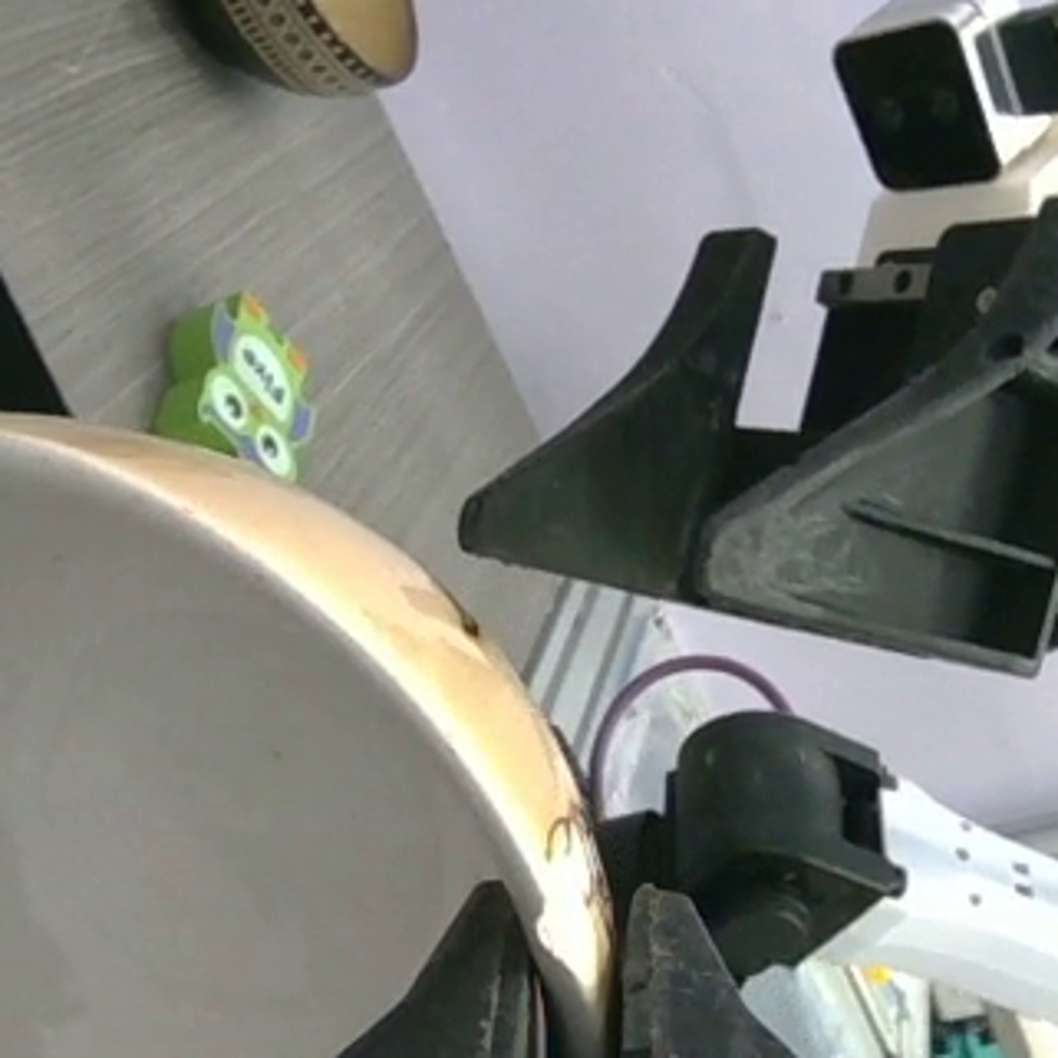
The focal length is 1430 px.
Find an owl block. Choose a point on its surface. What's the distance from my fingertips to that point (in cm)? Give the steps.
Where the fingertips would meet: pixel (569, 905), depth ≈ 14.9 cm
Owl block: pixel (238, 370), depth ≈ 46.2 cm
Forward = object depth − fingertip depth = 46.2 − 14.9 = 31.3 cm
Right of the fingertips ≈ -11.3 cm
Down from the fingertips ≈ -13.6 cm
Total distance = √(forward² + right² + down²) = √(31.3² + (-11.3)² + (-13.6)²) = 35.9 cm
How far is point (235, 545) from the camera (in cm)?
11.0
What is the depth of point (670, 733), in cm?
78.5
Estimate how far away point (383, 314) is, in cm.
61.5
